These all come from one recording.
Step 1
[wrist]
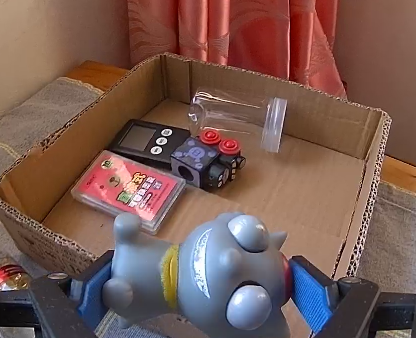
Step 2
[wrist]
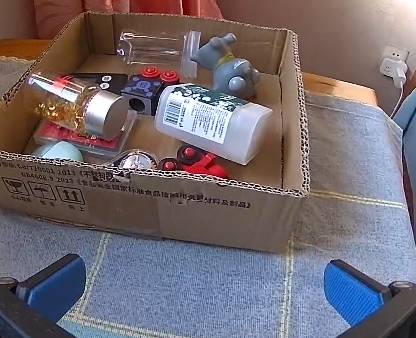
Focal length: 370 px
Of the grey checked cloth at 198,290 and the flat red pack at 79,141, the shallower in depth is the grey checked cloth.
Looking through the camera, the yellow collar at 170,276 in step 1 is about 12.0 centimeters away.
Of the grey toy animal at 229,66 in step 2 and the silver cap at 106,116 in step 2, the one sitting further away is the grey toy animal.
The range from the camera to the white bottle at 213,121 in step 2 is 28.2 centimeters.
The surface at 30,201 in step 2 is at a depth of 27.0 centimeters.
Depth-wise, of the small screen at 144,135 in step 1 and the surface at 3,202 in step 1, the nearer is the surface at 3,202 in step 1.
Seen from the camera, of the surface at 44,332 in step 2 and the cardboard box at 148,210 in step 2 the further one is the cardboard box at 148,210 in step 2.
